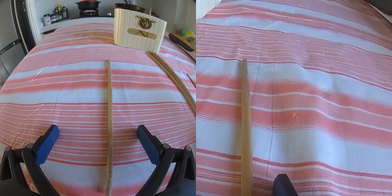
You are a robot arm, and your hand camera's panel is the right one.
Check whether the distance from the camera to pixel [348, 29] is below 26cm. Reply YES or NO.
NO
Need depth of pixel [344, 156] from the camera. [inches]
The distance from the camera to pixel [344, 156] is 5.8in.
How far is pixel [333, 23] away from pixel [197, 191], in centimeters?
Pixel [333, 23] and pixel [197, 191] sit about 31.6cm from each other.
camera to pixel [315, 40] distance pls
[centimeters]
The estimated depth of pixel [315, 40] from the camera is 27.6cm.
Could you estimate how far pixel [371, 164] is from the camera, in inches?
The estimated depth of pixel [371, 164] from the camera is 5.9in.
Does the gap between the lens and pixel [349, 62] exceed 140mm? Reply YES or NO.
YES
